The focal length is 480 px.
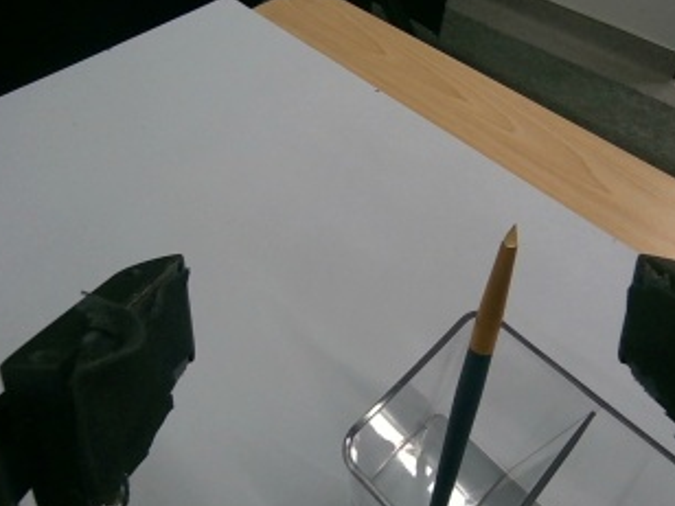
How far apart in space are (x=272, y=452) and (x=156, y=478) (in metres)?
0.052

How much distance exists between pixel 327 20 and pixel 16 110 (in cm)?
27.9

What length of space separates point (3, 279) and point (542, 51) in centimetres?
165.4

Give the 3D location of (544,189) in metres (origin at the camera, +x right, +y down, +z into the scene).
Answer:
(0.147, -0.045, 0.331)

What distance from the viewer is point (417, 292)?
26.4cm

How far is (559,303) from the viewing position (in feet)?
0.843

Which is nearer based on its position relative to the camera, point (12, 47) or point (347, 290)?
point (347, 290)

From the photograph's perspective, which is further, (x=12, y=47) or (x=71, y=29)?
(x=71, y=29)

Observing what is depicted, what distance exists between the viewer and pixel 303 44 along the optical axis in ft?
1.328

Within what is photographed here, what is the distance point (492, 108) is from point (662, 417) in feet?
0.846

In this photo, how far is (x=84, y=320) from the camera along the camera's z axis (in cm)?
6.8

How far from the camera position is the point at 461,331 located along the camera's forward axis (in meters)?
0.143

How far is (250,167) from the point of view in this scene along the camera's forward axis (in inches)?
12.75

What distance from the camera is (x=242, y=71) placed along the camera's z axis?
386mm

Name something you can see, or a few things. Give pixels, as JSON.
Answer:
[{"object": "clear plastic holder", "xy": [413, 423]}]

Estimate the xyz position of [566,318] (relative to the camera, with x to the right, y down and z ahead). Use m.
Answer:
(0.124, 0.036, 0.252)

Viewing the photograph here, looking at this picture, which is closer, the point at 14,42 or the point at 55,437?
the point at 55,437

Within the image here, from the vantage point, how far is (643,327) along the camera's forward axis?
0.081 m
